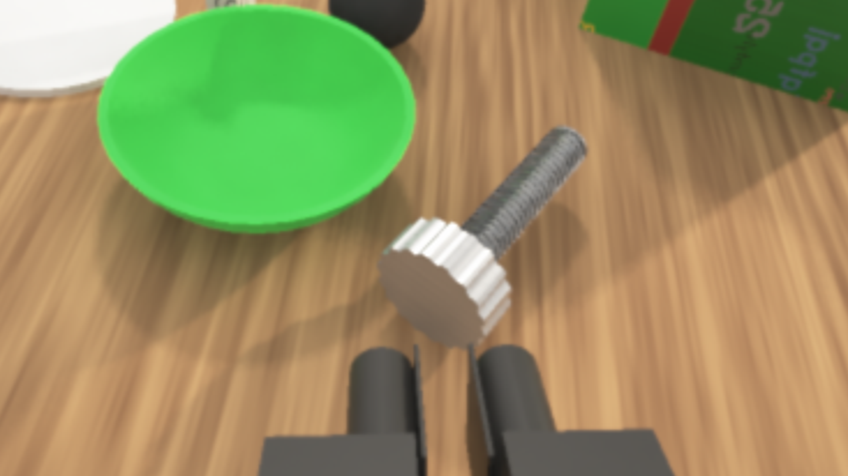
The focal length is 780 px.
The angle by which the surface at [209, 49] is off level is 56°.
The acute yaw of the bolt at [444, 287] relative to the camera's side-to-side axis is 54°.
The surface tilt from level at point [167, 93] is 47°.
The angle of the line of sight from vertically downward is 37°.
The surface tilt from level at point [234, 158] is 0°.
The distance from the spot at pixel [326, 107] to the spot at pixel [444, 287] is 10 cm.
